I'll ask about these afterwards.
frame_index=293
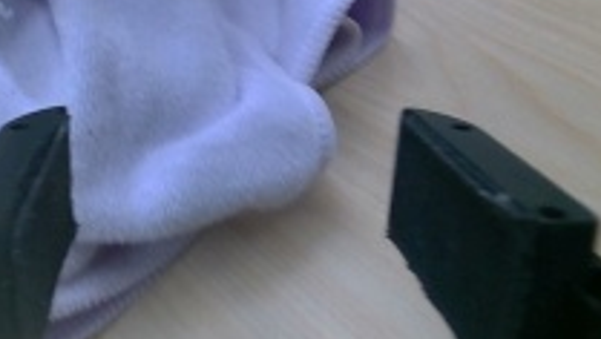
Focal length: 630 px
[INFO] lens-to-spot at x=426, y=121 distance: 0.10 meters
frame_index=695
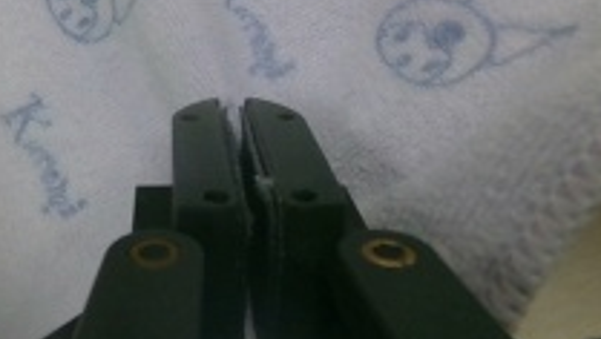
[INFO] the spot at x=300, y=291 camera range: 0.08 meters
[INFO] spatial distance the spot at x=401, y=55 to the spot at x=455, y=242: 0.04 meters
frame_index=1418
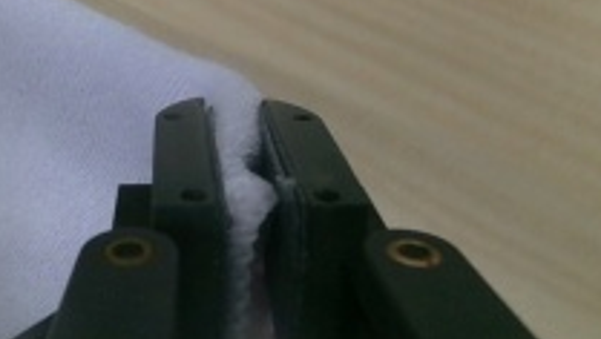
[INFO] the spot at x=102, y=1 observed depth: 0.16 meters
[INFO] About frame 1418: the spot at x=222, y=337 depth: 0.08 meters
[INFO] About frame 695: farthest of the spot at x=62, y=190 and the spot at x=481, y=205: the spot at x=62, y=190
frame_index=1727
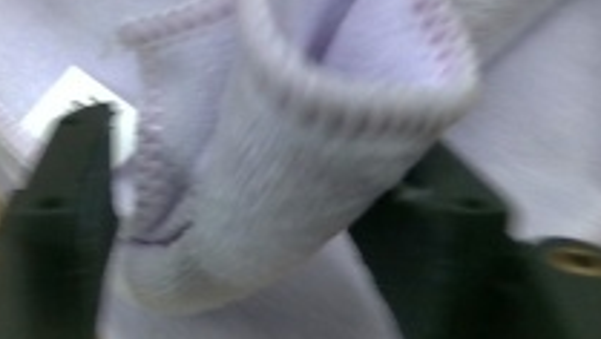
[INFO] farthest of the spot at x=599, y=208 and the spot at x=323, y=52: the spot at x=599, y=208
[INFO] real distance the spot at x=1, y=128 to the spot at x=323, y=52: 0.07 meters
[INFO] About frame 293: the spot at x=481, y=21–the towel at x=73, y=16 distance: 0.14 meters
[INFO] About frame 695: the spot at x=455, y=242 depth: 0.10 meters
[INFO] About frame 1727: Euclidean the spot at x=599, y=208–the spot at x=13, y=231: 0.12 meters
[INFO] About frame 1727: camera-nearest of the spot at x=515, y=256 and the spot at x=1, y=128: the spot at x=515, y=256
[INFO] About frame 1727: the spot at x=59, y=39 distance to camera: 0.14 meters
